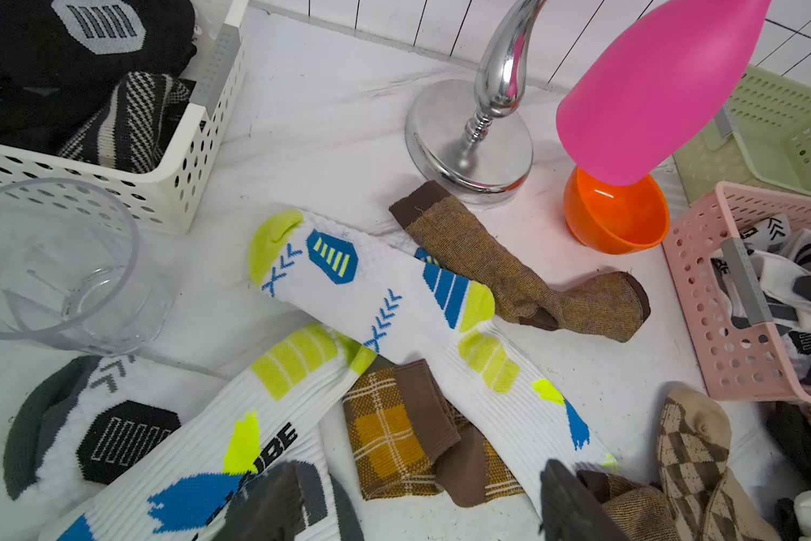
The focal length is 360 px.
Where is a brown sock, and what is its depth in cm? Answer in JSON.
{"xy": [605, 306], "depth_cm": 34.3}
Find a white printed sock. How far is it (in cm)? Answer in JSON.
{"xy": [405, 306], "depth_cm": 29.0}
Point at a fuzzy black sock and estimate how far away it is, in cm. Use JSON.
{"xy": [75, 17], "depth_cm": 25.8}
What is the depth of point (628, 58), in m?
0.217
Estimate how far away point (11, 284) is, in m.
0.197
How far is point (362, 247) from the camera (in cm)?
30.3
